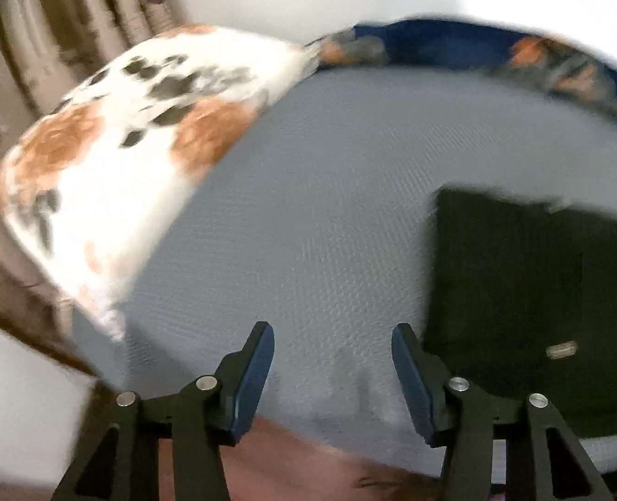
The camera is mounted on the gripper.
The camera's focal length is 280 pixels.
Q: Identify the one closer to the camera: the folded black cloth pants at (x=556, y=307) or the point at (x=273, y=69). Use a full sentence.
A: In the depth comparison of the folded black cloth pants at (x=556, y=307) and the point at (x=273, y=69), the closer one is the folded black cloth pants at (x=556, y=307).
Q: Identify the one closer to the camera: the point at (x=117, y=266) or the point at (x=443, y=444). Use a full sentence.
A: In the depth comparison of the point at (x=117, y=266) and the point at (x=443, y=444), the closer one is the point at (x=443, y=444).
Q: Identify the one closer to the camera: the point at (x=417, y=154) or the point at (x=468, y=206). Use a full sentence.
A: In the depth comparison of the point at (x=417, y=154) and the point at (x=468, y=206), the closer one is the point at (x=468, y=206).
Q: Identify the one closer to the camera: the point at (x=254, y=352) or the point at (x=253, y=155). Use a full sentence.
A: In the depth comparison of the point at (x=254, y=352) and the point at (x=253, y=155), the closer one is the point at (x=254, y=352).
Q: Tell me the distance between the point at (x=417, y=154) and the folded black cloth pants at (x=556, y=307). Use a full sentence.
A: Taking depth into account, the point at (x=417, y=154) and the folded black cloth pants at (x=556, y=307) are 225mm apart.
